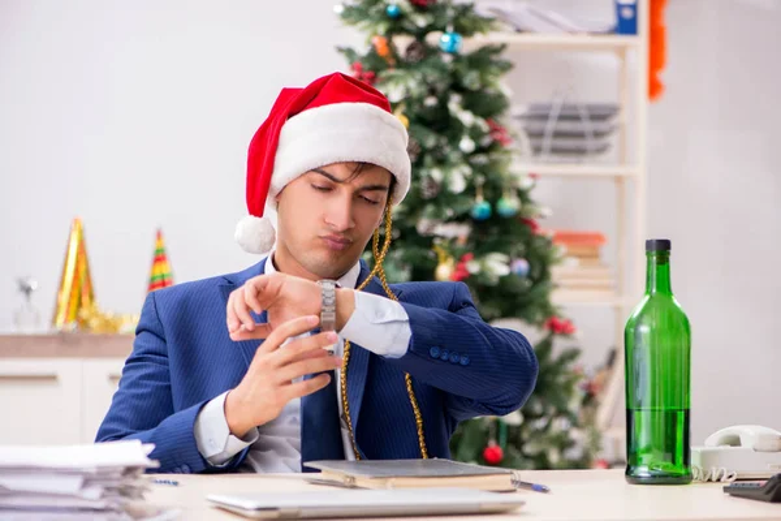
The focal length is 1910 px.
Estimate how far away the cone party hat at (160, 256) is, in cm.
548.2
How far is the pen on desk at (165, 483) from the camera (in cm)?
237.5
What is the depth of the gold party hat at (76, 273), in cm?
546.6
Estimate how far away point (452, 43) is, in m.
5.22
